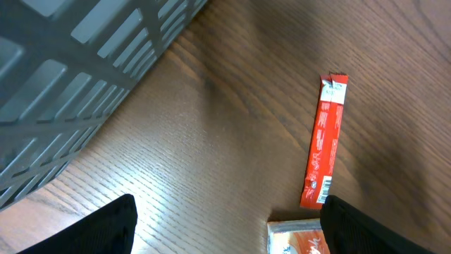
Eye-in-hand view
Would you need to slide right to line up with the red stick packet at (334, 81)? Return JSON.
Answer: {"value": true}
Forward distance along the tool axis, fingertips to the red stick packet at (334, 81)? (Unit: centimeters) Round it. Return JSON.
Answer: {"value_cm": 19}
